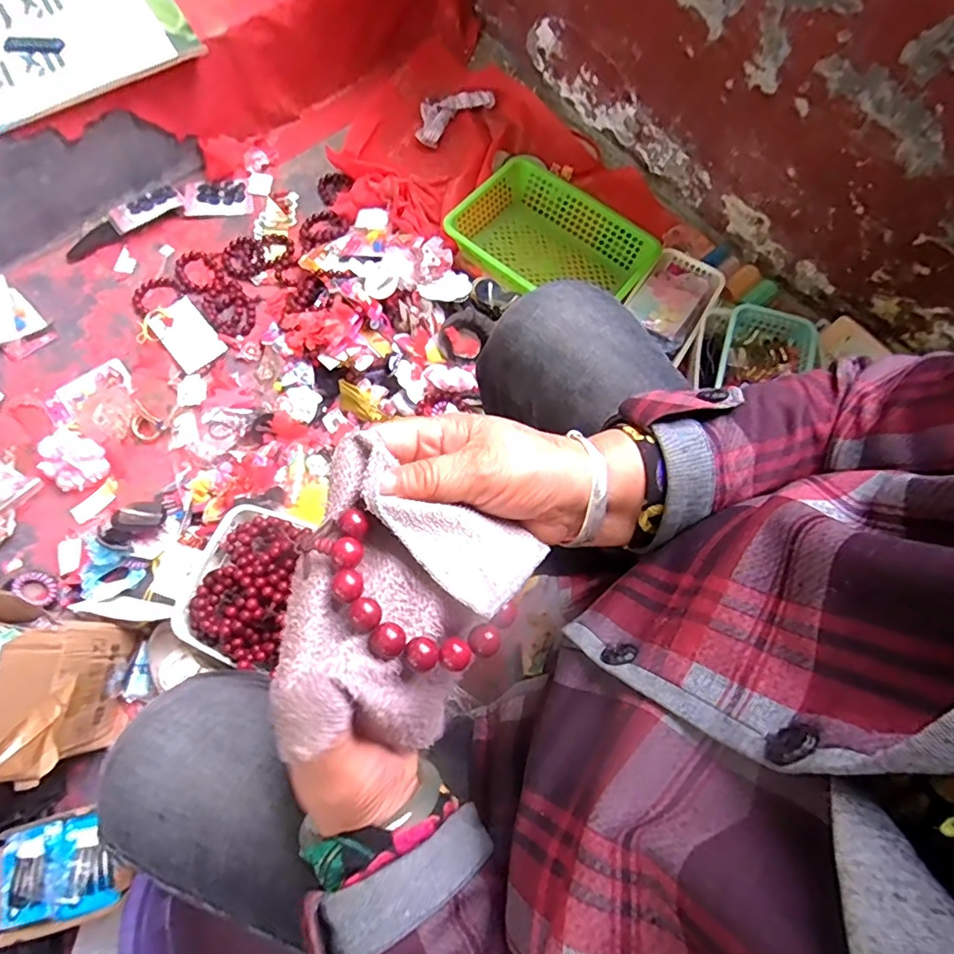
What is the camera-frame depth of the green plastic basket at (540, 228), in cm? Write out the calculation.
Edge pixels: (469, 194), (626, 298)
Real size across the line of sight ≈ 33.7 cm
Size in pixels = sqrt((626 - 469)^2 + (298 - 194)^2) = 188 px
Focal length ≈ 540 px
Depth = focal length * real size / size in pixels = 540 * 33.7 / 188 = 96.8 cm
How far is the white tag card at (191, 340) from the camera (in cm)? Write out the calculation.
Edge pixels: (163, 307), (209, 365)
Real size across the line of sight ≈ 12.7 cm
Size in pixels = sqrt((209 - 163)^2 + (365 - 307)^2) = 74 px
Depth = focal length * real size / size in pixels = 540 * 12.7 / 74 = 92.7 cm
